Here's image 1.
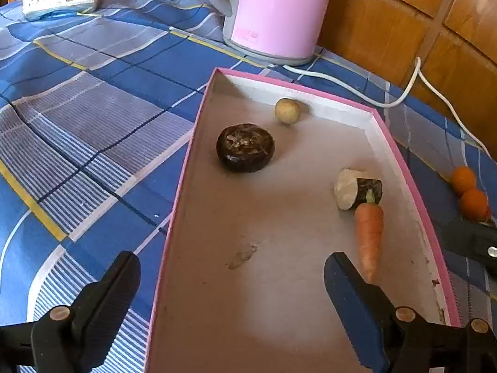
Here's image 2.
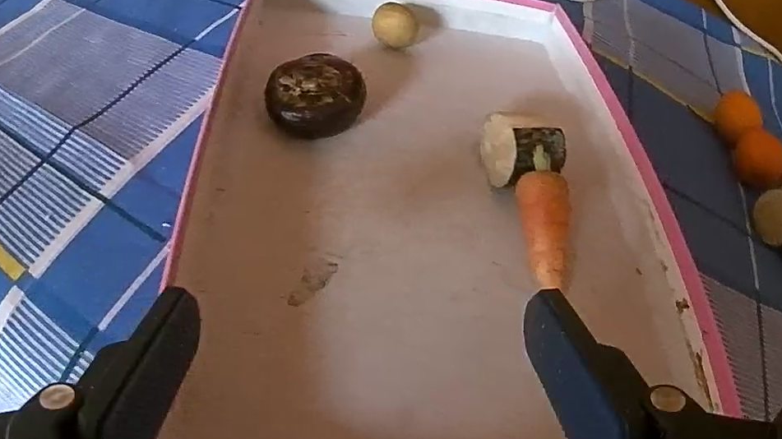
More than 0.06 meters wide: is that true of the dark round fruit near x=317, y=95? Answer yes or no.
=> no
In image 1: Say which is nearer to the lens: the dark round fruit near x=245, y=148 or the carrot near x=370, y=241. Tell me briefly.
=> Should be the carrot.
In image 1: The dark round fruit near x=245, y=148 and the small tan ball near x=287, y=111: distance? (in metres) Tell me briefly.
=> Estimated: 0.082 meters.
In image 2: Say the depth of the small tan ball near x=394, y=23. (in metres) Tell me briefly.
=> Approximately 0.269 meters.
